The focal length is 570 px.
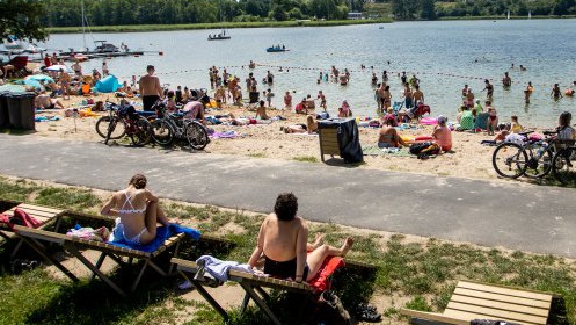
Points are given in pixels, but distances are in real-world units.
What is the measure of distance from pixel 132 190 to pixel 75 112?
14.9m

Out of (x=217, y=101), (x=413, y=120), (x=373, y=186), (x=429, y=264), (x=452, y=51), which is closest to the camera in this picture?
(x=429, y=264)

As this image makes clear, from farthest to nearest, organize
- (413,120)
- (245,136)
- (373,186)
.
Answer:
(413,120) > (245,136) > (373,186)

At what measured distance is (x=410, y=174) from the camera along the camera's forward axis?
10.3 m

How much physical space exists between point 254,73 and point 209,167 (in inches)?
1608

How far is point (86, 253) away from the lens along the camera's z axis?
25.2 feet

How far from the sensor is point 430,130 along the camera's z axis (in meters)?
19.5

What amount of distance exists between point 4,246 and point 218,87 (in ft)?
82.6

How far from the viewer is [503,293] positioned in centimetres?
494

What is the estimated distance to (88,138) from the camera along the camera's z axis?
15.9 m

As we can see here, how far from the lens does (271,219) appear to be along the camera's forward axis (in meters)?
5.47

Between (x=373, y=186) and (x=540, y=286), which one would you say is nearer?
(x=540, y=286)

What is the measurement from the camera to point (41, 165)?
12395 mm

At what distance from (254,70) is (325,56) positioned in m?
14.9

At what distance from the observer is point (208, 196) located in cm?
960

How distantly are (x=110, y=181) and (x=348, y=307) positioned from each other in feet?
21.3

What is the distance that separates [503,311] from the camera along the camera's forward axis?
4590mm

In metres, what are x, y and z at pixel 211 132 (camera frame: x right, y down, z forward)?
(-2.20, -0.93, 18.08)

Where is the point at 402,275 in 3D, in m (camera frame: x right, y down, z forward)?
(1.25, 1.22, 6.11)

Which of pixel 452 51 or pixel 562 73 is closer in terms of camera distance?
pixel 562 73

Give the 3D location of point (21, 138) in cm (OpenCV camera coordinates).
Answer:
(-642, -65, 1570)

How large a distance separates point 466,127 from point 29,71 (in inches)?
1338
